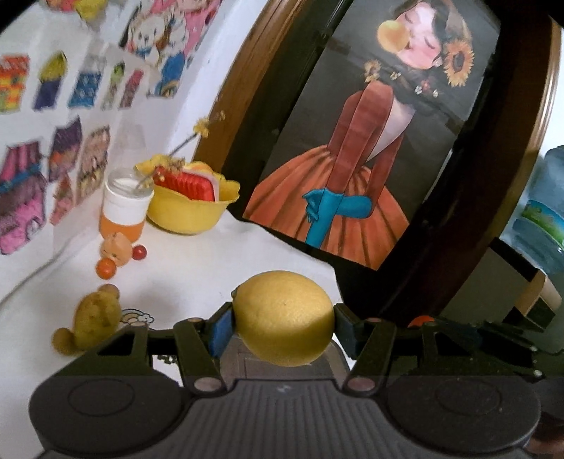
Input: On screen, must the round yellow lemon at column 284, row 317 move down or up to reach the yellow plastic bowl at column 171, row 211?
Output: up
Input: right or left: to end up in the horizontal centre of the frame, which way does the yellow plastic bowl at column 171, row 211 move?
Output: right
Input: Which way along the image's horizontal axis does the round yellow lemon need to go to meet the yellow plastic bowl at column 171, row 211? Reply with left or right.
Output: left
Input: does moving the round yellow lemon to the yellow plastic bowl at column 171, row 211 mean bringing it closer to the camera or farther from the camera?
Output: farther
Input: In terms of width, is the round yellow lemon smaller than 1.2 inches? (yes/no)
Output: no
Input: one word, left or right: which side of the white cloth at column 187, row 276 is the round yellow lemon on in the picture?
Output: right
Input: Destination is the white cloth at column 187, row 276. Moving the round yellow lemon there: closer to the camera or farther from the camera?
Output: farther
